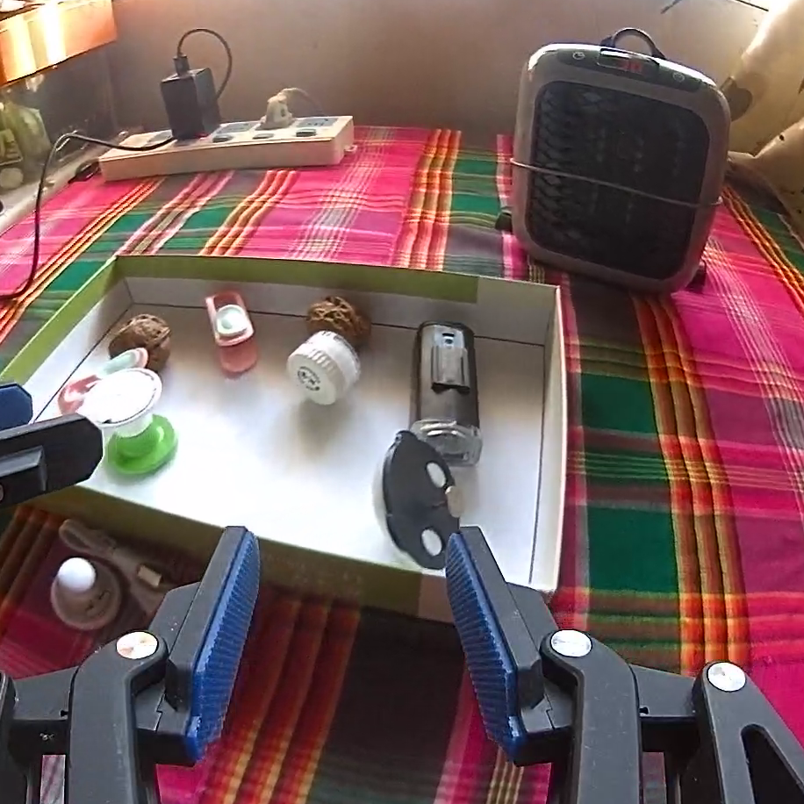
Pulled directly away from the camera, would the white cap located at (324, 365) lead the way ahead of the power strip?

no

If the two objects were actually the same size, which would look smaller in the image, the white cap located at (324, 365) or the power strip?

the power strip

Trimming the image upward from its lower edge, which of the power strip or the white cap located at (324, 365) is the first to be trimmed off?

the white cap

